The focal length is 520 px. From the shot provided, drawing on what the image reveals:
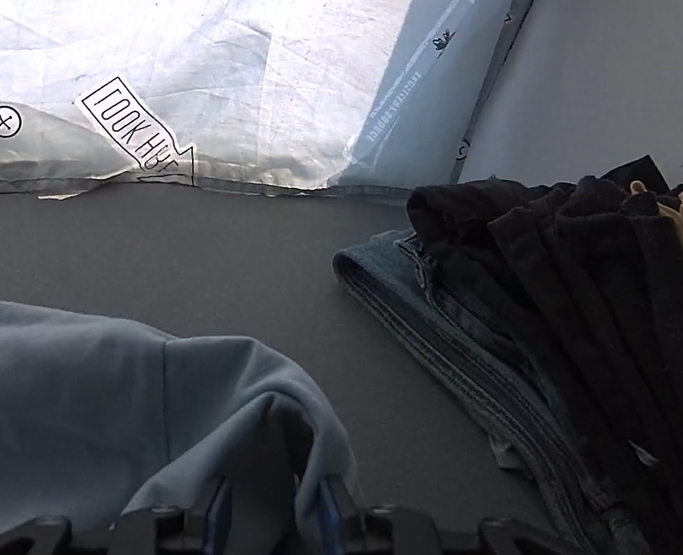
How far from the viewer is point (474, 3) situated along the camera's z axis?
1.610 ft

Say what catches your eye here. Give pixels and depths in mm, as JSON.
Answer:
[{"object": "bright white printed sheet", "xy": [58, 9], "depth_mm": 322}]

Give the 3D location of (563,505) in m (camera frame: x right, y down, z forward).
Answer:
(0.136, 0.129, 0.271)

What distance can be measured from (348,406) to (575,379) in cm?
13.1

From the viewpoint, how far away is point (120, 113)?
0.399 metres

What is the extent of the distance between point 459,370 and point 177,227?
22.9 centimetres

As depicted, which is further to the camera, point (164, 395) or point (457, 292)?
point (457, 292)

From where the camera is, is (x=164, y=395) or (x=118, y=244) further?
(x=118, y=244)

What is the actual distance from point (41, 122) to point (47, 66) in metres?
0.048

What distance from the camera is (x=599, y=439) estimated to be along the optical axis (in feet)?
0.848

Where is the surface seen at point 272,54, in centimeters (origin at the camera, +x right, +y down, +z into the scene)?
(-5.6, -20.4, 44.3)

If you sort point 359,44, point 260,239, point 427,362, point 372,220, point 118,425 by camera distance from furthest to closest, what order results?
point 372,220 > point 359,44 > point 260,239 > point 427,362 > point 118,425

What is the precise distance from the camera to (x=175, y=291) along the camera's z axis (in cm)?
32.1

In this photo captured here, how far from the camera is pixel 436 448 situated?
0.291 meters

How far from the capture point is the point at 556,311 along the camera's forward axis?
0.275 metres

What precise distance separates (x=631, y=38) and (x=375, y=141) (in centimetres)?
30.7

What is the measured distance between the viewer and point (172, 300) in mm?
312

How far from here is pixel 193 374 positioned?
0.499 ft
